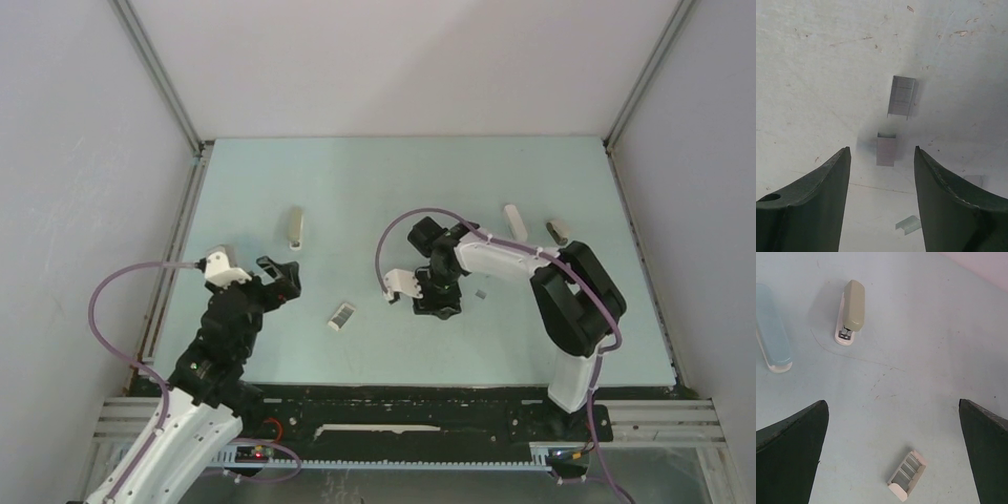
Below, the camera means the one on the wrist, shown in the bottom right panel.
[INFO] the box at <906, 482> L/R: Right
